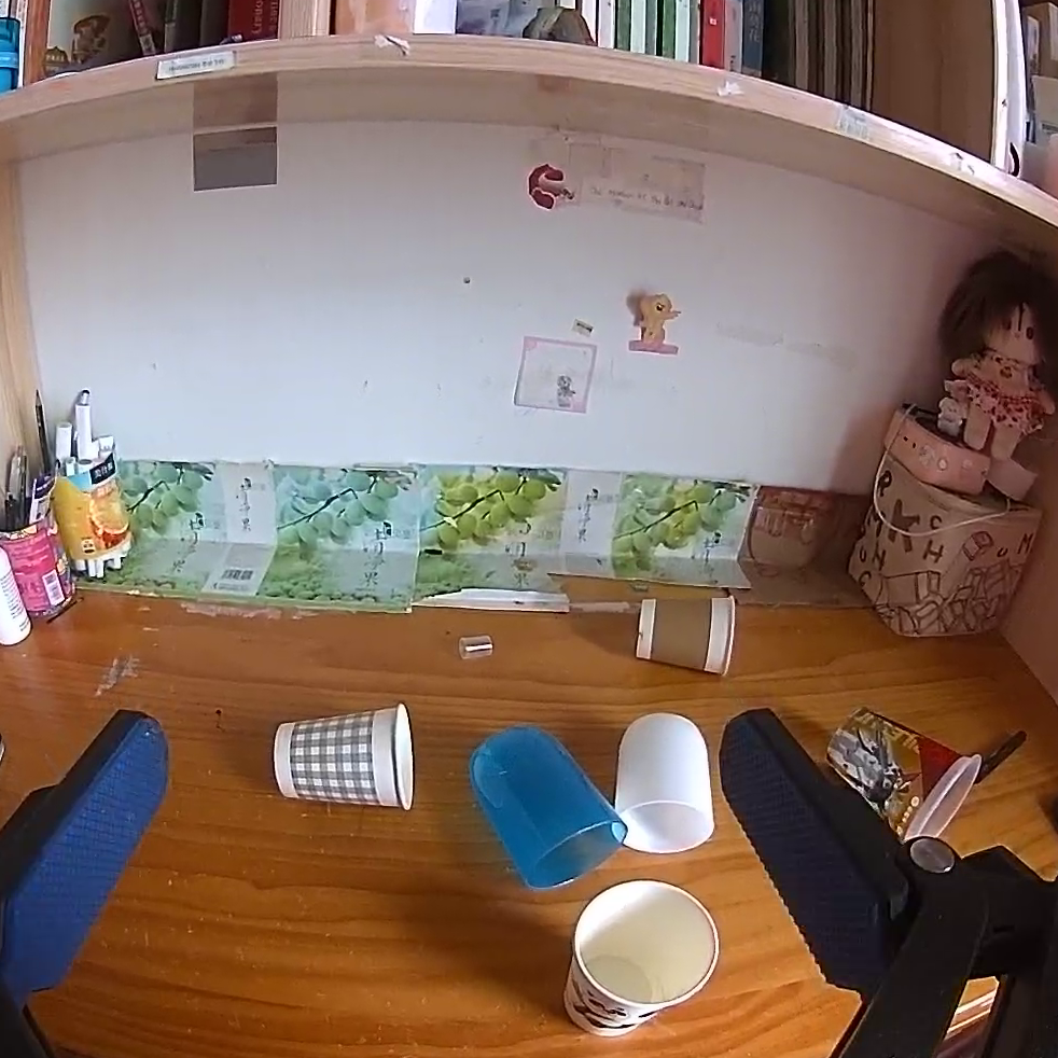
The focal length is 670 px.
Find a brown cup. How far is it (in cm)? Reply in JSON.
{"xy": [690, 634], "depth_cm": 53.5}
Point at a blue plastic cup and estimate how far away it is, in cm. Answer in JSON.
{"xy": [557, 829], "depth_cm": 35.7}
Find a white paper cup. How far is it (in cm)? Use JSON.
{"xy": [665, 809], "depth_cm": 38.5}
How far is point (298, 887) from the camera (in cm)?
37.1
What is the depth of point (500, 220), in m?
0.557
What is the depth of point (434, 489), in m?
0.691
